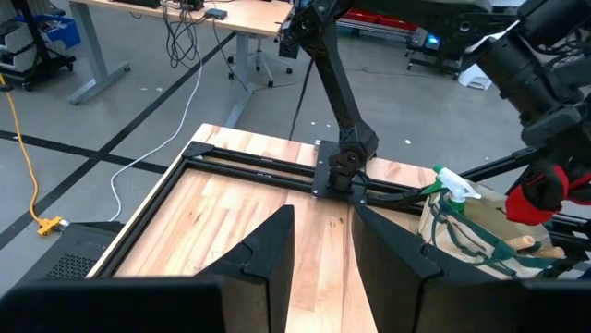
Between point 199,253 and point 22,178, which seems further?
point 22,178

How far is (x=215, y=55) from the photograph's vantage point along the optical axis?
318.7 centimetres

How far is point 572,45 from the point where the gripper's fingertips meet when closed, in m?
0.454

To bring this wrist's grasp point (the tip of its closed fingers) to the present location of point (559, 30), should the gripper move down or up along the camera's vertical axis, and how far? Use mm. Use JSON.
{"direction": "up", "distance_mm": 188}

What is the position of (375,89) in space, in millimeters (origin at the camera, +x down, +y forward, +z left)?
(-836, 3126, -809)

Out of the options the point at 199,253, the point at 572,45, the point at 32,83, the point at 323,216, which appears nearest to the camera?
the point at 572,45

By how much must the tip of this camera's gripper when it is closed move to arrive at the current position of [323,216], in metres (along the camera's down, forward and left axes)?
(0.084, 0.539, -0.045)

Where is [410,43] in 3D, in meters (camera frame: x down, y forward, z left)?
(-1.621, 3.850, -1.456)

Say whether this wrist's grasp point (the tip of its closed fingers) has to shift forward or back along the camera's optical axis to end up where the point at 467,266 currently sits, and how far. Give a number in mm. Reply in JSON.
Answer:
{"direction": "back", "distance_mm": 47}

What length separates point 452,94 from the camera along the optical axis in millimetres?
3269

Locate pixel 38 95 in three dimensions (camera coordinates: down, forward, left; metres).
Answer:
(-0.566, 2.279, 2.002)

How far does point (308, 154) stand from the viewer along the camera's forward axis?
792 millimetres

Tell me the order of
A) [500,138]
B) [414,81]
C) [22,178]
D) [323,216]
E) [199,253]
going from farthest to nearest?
[414,81], [500,138], [22,178], [323,216], [199,253]

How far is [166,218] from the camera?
0.594 m

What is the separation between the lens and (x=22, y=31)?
2.180m

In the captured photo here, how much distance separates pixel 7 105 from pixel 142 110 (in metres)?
0.895

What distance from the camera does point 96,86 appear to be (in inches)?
94.87

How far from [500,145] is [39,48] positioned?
3.902m

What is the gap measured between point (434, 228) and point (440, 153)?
2069 millimetres

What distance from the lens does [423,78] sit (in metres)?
3.517

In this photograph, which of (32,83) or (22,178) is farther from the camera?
(32,83)

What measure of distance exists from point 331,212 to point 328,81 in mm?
278

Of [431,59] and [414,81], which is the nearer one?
[414,81]

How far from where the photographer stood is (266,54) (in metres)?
3.203

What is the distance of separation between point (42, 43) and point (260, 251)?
3.188m

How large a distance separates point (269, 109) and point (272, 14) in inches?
31.08

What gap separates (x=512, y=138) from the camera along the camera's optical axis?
274.0 cm
